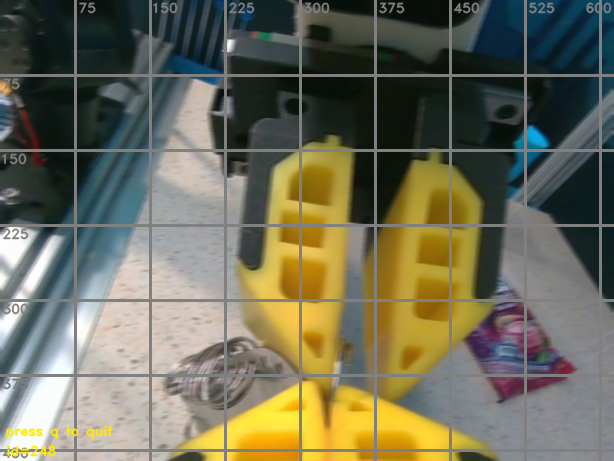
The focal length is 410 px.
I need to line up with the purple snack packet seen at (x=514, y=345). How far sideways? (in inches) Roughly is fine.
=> 8 inches to the right
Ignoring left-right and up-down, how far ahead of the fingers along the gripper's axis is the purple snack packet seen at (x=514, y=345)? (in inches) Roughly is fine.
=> 11 inches
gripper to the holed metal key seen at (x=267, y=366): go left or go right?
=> left
